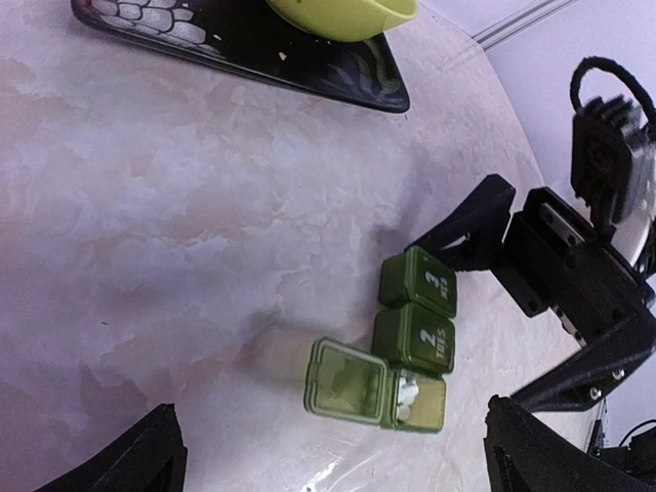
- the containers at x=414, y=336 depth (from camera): 155 mm
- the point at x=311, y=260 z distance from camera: 161 mm
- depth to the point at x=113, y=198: 110 mm
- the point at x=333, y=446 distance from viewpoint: 139 mm
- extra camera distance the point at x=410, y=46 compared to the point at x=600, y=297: 172 mm
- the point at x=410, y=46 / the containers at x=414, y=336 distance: 292 mm
